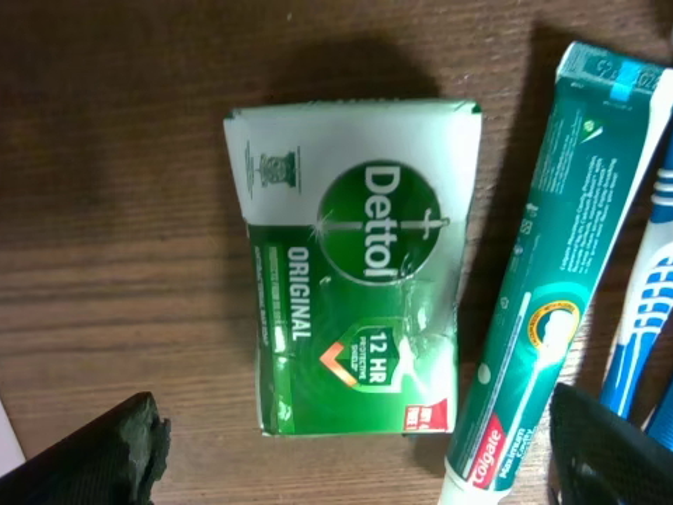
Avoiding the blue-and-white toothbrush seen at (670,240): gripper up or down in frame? down
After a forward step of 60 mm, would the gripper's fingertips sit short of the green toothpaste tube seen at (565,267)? Nope
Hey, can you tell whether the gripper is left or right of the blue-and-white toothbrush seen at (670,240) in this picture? left
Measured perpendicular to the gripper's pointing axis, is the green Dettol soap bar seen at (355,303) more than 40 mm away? Nope
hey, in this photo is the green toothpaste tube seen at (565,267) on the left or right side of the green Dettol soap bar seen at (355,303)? right
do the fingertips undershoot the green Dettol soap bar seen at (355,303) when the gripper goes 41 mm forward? Nope
